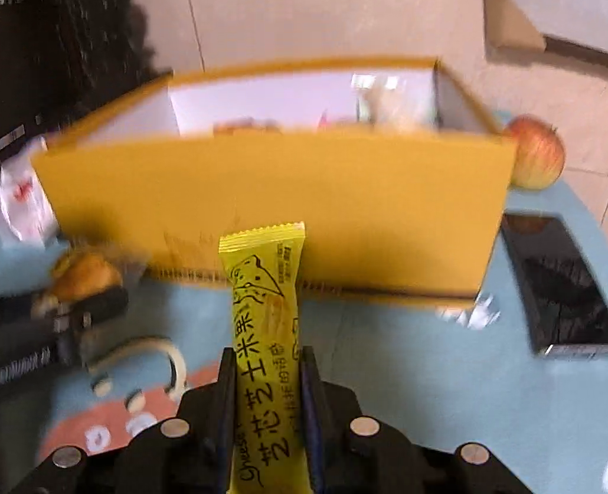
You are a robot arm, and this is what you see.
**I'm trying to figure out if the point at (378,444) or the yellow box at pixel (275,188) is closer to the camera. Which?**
It looks like the point at (378,444) is nearer.

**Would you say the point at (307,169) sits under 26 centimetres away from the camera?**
Yes

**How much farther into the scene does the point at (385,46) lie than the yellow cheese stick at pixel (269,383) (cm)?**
The point at (385,46) is farther by 39.6 centimetres.

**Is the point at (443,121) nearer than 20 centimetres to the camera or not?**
No

